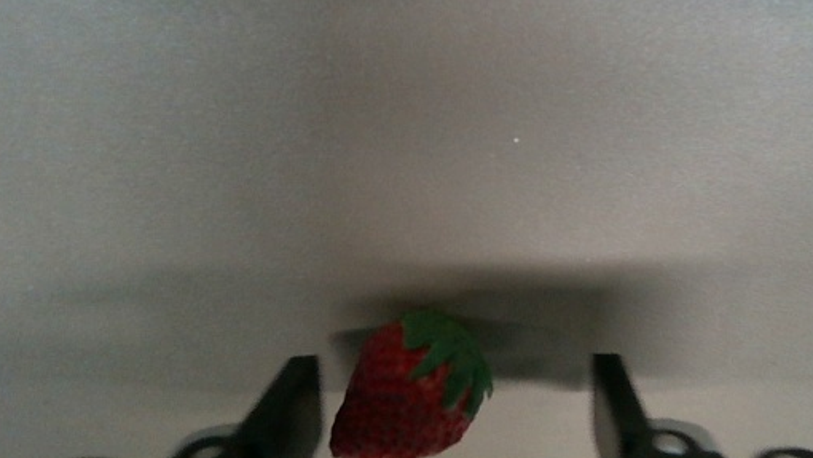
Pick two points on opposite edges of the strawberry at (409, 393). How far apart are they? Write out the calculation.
Actual size ≈ 2.9 cm
Opposite edges: (354, 372), (472, 417)
Apparent size = √((472 - 354)² + (417 - 372)²) = 126 px
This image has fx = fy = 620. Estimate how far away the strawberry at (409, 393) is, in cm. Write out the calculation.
Distance = focal length × actual size / apparent size = 620 × 2.9 / 126 = 14.3 cm
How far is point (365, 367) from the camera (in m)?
0.142
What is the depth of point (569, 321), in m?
0.155
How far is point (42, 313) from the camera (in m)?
0.157
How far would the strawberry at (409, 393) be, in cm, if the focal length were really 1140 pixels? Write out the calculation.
Distance = focal length × actual size / apparent size = 1140 × 2.9 / 126 = 26.2 cm
